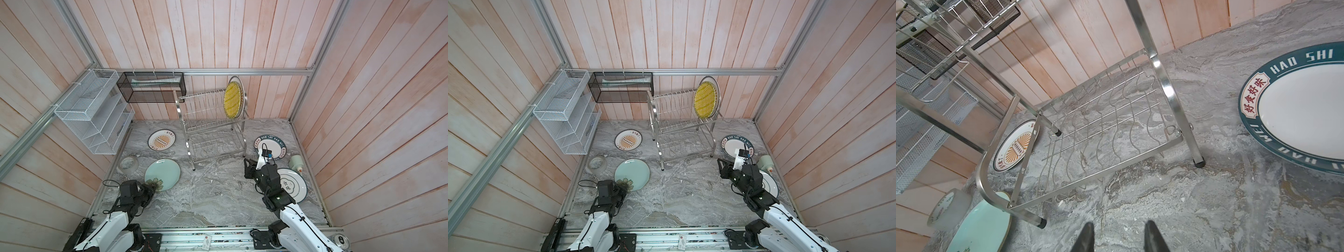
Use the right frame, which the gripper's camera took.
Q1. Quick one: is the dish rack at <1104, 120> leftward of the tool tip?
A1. Yes

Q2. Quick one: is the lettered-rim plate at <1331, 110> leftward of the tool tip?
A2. No

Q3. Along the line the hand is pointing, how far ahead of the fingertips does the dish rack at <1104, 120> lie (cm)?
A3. The dish rack at <1104, 120> is 36.1 centimeters ahead.

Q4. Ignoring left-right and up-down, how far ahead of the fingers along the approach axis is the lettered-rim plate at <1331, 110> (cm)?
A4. Something like 16.0 centimeters.

